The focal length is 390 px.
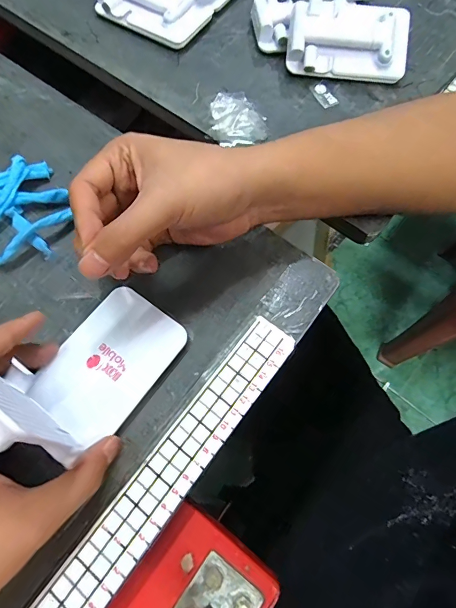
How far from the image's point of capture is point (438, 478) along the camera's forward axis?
31.9 cm

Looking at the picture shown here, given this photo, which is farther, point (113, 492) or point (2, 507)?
point (113, 492)

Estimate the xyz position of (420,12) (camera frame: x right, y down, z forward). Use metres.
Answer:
(0.203, -0.309, 0.411)

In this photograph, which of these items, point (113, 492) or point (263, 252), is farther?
point (263, 252)

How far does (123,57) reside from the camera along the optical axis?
37.3 centimetres

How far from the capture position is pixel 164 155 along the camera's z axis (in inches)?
9.08

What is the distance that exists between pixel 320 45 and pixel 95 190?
0.264 meters

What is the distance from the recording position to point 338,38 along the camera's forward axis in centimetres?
35.1

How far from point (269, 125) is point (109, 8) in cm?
21.4

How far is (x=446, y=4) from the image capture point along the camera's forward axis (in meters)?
0.423

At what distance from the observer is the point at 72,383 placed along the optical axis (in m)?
0.253

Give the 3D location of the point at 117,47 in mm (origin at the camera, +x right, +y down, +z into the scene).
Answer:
(-110, -256, 377)

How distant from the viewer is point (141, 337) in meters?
0.268

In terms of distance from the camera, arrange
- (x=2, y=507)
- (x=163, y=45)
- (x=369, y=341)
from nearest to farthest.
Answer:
(x=2, y=507) < (x=163, y=45) < (x=369, y=341)

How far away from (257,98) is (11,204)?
0.773 ft

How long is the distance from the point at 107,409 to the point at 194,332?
0.077 metres

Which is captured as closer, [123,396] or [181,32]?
[123,396]

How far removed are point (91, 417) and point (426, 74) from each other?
1.399 feet

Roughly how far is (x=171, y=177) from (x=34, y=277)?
142mm

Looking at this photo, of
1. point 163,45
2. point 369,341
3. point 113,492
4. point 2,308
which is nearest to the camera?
point 113,492

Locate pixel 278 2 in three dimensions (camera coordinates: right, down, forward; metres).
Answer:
(0.051, -0.303, 0.385)

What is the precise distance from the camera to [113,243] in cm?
20.7

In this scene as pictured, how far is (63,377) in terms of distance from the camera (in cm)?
25.4
